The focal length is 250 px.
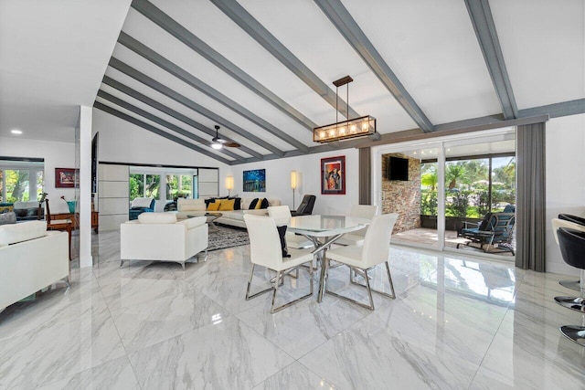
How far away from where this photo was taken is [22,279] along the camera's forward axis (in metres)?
2.33

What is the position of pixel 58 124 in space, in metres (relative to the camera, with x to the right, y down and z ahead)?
(-4.61, -1.39, 4.86)

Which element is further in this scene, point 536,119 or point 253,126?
point 253,126

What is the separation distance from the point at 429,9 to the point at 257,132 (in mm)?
4876

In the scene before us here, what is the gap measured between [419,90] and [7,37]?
15.8ft

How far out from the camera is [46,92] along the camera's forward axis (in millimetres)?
3307

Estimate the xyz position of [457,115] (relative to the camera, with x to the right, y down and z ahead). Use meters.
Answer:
(2.85, -1.37, 4.25)

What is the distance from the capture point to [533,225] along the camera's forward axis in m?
3.61

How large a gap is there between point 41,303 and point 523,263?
6.17 meters

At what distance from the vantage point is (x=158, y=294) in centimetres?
275

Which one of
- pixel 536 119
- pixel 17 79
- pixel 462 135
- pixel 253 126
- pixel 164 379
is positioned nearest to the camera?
pixel 164 379

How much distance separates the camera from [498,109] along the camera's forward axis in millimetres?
3846

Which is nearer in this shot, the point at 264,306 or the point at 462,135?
the point at 264,306

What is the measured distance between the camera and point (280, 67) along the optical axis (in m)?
3.97

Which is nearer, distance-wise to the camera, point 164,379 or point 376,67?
point 164,379

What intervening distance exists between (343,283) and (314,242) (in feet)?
2.17

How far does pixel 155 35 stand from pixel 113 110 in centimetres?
479

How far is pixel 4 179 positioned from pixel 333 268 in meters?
9.75

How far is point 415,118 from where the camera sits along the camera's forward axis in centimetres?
426

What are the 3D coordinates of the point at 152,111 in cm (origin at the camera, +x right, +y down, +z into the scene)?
(-394, -234, 692)

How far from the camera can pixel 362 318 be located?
2234 millimetres

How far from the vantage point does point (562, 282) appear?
118 inches

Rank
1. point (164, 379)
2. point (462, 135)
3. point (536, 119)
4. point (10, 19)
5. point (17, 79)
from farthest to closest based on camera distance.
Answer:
point (462, 135), point (536, 119), point (17, 79), point (10, 19), point (164, 379)
